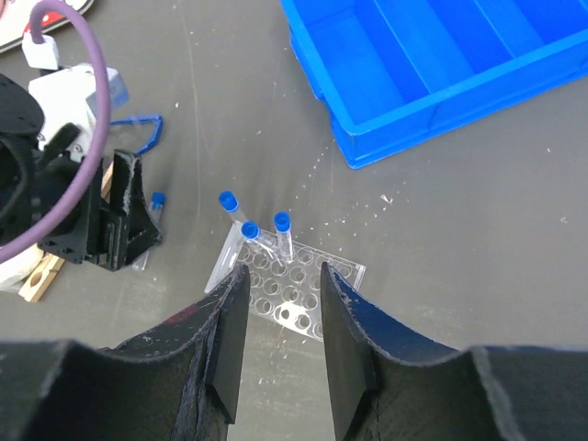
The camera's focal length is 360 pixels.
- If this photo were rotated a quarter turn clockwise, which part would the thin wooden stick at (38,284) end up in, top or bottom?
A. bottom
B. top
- B.
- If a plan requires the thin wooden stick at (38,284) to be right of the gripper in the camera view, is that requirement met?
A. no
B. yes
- A.
